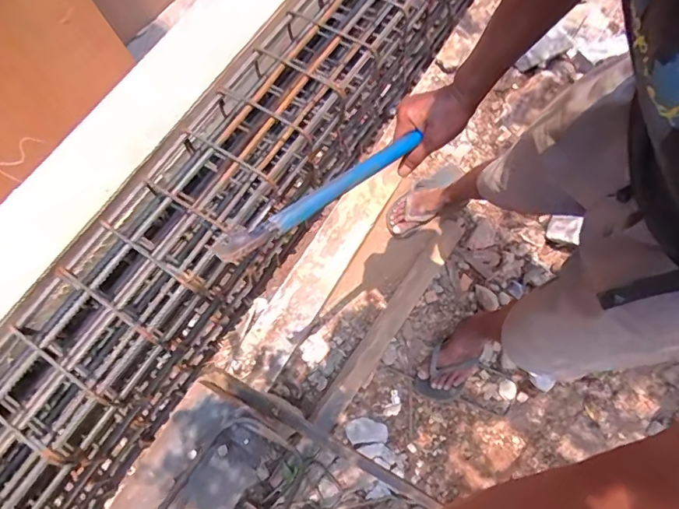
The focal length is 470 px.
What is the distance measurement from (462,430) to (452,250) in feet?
1.667

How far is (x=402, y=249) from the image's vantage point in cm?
145.6

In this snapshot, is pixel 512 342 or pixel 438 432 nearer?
pixel 512 342

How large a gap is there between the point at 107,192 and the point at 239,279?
16.13 inches

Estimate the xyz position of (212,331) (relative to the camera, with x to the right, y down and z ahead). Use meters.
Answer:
(-0.320, 0.194, 1.198)

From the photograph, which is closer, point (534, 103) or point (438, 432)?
point (438, 432)

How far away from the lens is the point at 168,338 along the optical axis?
38.55 inches

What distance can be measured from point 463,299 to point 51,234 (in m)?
1.114

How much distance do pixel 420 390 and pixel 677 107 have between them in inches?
45.61

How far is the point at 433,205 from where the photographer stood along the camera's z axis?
1398 mm

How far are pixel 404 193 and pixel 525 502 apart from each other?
1.207 m

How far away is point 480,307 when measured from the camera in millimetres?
1400

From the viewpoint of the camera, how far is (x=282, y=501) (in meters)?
1.194

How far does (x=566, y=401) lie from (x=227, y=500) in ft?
3.285

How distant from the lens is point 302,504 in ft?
3.925

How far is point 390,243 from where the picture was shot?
147.2 cm

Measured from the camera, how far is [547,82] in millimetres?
1620

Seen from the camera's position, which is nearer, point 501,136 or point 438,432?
point 438,432

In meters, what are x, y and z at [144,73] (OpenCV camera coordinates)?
(-0.458, -0.425, 1.110)

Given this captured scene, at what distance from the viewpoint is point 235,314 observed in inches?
51.28

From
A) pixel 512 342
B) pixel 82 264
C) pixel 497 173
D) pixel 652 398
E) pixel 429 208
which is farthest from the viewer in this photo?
pixel 429 208

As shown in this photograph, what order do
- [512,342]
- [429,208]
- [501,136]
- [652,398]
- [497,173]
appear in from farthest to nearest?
[501,136], [429,208], [652,398], [497,173], [512,342]

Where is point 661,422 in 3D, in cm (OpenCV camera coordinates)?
(75.8, 39.5, 111.4)
